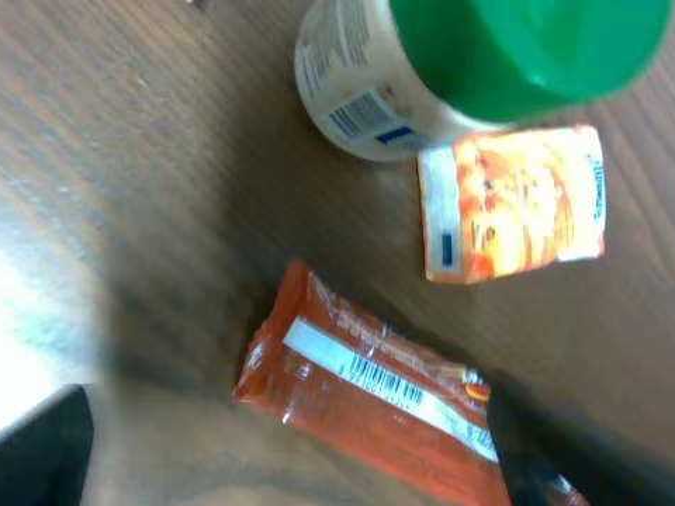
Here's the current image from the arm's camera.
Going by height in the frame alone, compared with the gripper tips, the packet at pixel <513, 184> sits higher.
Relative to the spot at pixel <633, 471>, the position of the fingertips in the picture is higher.
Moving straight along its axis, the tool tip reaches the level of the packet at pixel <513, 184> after 84 mm.
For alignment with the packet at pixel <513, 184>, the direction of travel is right.
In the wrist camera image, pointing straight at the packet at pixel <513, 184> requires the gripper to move up.
